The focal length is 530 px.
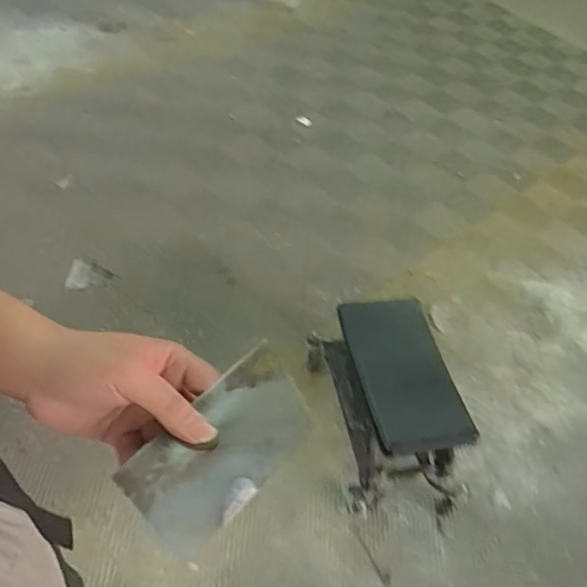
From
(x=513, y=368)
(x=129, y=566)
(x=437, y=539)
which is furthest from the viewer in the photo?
(x=513, y=368)

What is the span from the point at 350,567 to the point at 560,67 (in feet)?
3.699

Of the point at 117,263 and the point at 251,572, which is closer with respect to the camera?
the point at 251,572

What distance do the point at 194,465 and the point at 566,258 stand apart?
4.422 ft

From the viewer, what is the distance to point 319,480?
49.19 inches

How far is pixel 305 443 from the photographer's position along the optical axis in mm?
1291

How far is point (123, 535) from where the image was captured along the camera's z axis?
3.786 feet

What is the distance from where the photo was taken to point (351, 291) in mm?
1494

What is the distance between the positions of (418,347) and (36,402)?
0.932 metres

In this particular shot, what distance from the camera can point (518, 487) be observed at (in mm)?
1285

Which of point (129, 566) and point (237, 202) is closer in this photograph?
point (129, 566)

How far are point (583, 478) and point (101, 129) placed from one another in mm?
1512

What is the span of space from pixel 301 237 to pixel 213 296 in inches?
11.71

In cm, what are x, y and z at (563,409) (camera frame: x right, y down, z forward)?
(68.0, 29.2, 134.3)

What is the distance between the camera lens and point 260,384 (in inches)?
14.41

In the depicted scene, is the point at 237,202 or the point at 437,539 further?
the point at 237,202

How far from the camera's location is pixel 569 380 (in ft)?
4.515

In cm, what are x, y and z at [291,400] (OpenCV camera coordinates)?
(-0.2, 7.2, 36.0)

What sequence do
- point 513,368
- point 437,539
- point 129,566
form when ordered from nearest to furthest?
point 129,566 → point 437,539 → point 513,368

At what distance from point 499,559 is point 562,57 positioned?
1.077 metres

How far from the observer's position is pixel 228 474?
33.1 cm

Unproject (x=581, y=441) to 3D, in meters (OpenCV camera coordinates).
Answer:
(0.704, 0.362, 1.303)

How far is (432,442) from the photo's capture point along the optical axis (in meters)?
1.092
